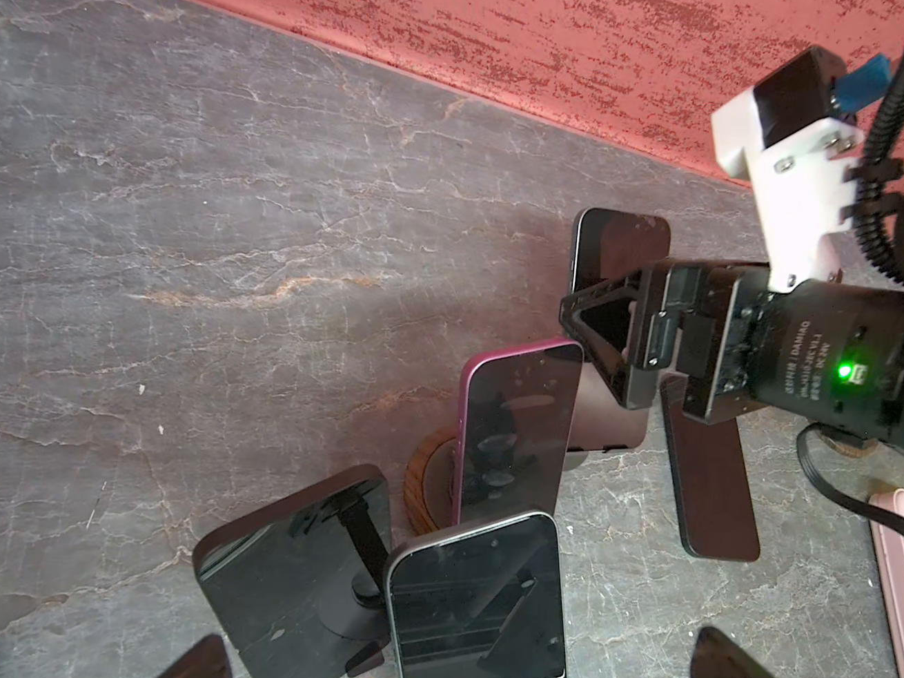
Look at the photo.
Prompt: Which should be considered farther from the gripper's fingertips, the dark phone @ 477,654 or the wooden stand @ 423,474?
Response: wooden stand

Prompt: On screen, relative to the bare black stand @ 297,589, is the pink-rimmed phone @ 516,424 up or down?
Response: up

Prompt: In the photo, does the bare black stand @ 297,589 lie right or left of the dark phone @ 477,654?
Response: left

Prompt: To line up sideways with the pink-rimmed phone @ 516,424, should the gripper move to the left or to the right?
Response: right

